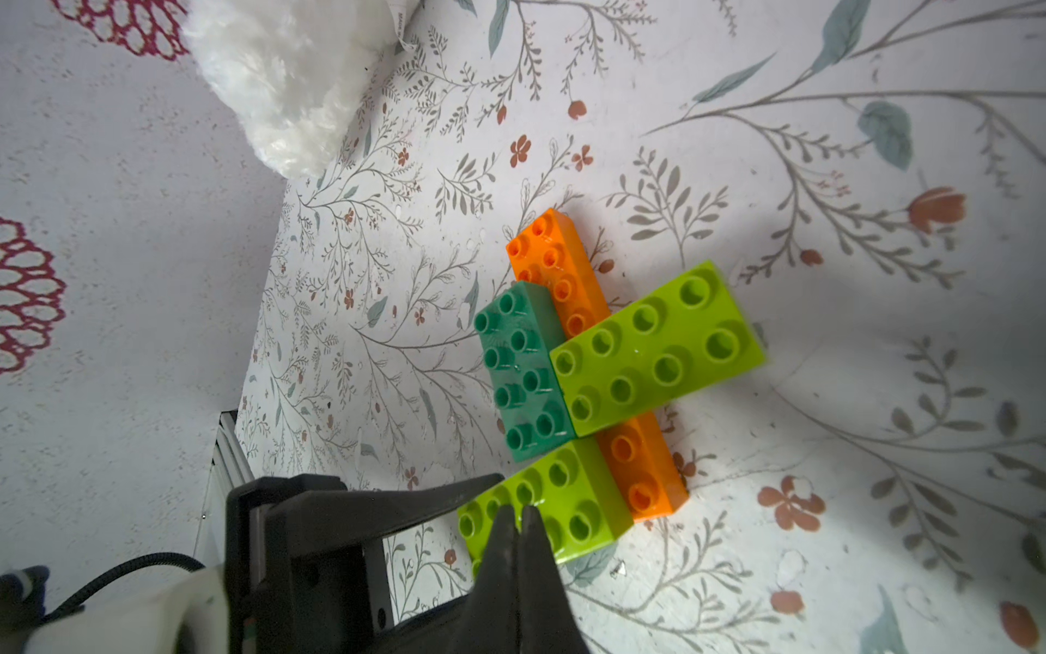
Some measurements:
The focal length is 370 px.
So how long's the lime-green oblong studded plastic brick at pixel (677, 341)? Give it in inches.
2.4
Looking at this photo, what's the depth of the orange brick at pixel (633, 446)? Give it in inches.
5.1
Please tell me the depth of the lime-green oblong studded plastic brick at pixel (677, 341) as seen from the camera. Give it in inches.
4.3
